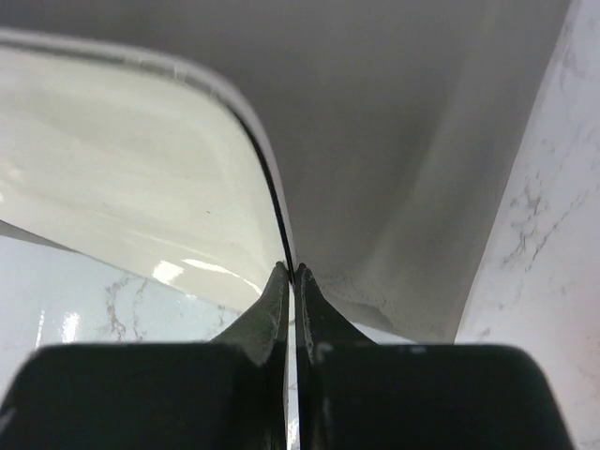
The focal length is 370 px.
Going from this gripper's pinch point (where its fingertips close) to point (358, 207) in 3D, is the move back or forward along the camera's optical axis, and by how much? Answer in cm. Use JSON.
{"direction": "forward", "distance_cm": 8.0}

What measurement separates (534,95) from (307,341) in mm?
201

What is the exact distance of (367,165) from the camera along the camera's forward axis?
0.222 m

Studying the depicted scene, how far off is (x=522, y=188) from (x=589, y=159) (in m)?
0.036

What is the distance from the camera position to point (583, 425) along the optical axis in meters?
0.229

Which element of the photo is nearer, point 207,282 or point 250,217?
point 250,217

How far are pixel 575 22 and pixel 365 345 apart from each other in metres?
0.238

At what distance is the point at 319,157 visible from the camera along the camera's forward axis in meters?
0.227

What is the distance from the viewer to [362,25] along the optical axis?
20.6cm

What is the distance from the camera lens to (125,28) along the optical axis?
23.0cm

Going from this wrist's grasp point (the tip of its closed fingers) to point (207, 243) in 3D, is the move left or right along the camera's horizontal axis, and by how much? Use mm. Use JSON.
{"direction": "left", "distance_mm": 57}

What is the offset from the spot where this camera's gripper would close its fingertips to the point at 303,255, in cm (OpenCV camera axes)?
(0.5, -0.1, 9.2)

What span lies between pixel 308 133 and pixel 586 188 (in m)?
0.161

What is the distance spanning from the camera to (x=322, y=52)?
0.213 meters

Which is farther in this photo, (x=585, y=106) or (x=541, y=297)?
(x=541, y=297)

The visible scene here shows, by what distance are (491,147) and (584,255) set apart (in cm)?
8.3

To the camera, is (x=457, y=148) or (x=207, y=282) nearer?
(x=457, y=148)

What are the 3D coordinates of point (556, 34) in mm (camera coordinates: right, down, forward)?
(136, -101, 192)

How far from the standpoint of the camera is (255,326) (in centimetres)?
8.7

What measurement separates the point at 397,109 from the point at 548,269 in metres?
0.131

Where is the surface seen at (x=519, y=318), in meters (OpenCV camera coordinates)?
(0.137, 0.057, 0.224)

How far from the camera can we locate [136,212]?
0.790 feet

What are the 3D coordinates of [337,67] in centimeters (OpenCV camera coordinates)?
(2.3, -9.2, 21.4)

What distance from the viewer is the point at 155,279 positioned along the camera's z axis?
26.8cm

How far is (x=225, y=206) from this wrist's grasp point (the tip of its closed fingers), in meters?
0.097
